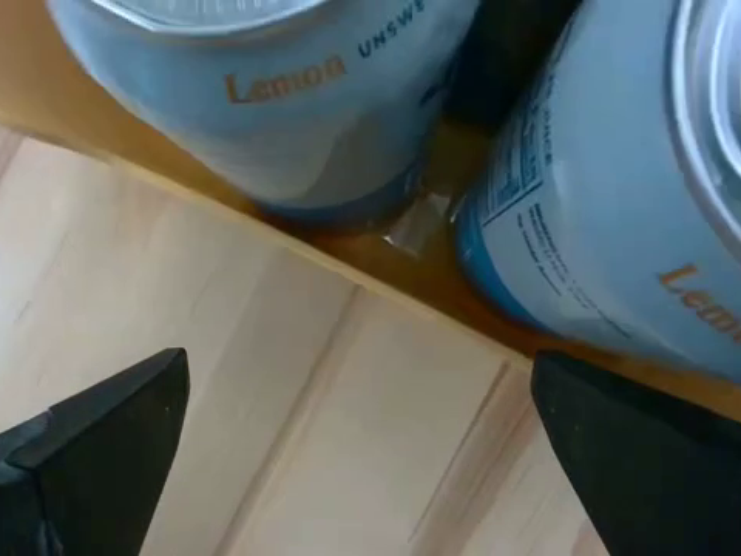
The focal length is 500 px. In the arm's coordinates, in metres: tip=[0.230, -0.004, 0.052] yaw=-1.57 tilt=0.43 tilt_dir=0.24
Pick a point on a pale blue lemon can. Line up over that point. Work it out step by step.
Pale blue lemon can: pixel (630, 223)
Where the gripper would land: (369, 350)
Offset right in the picture ≈ 0.035 m
Offset up in the picture ≈ 0.023 m
Picture right, in the arm's axes = (cos(yaw), sin(yaw)) = (cos(-1.57), sin(-1.57)) = (0.001, -1.000)
Picture up, in the arm's axes = (-sin(yaw), cos(yaw)) = (1.000, 0.001)
Move = offset right × picture right + offset up × picture up = 0.035 × (0.001, -1.000) + 0.023 × (1.000, 0.001) = (0.023, -0.035) m
Target = tip + move = (0.230, -0.004) + (0.023, -0.035) = (0.253, -0.039) m
Length of the move = √(0.023² + (-0.035)²) = 0.042 m
Lined up before moving (within 0.02 m)? 0.042 ≥ 0.02, so no
